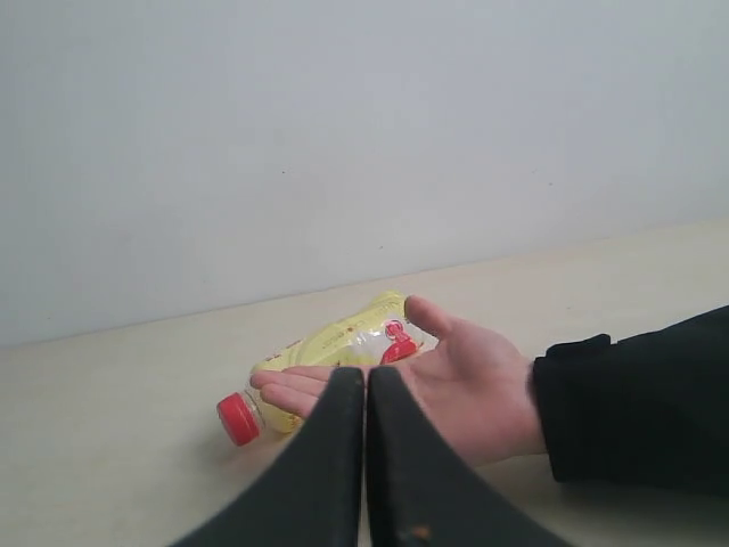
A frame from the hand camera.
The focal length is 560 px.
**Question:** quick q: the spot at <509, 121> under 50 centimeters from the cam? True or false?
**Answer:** false

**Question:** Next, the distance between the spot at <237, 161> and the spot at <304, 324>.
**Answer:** 20.4 centimeters

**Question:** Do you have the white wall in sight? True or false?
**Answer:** true

